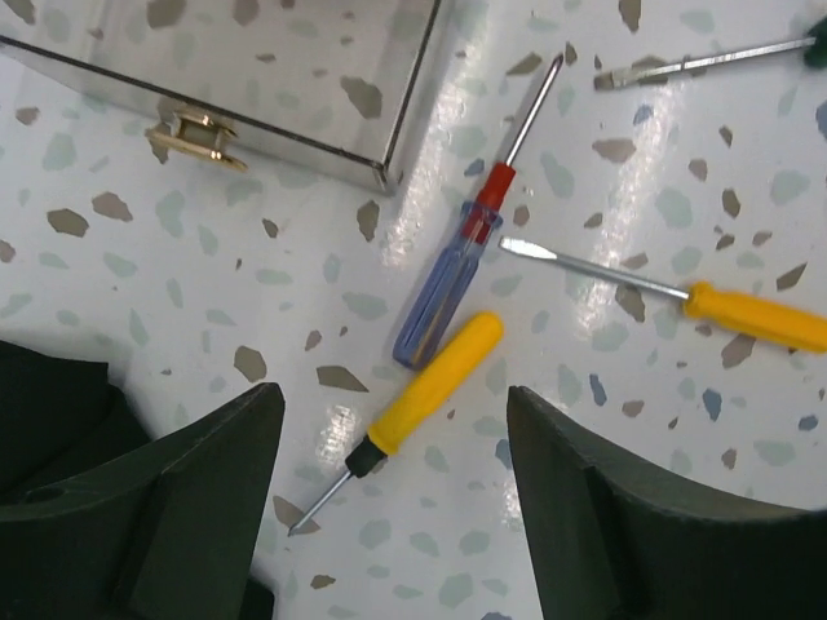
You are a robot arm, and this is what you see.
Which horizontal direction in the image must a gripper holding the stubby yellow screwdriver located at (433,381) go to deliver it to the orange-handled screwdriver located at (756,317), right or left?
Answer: right
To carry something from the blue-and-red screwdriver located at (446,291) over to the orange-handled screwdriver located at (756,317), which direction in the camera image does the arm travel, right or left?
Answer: right
